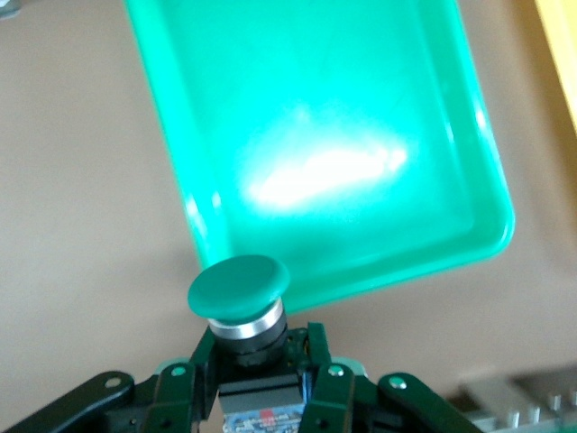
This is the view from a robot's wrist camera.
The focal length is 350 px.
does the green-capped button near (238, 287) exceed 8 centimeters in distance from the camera yes
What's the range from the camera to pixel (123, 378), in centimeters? 11.2 centimeters
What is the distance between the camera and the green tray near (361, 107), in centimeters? 30.0 centimeters
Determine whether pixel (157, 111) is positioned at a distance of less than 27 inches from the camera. yes
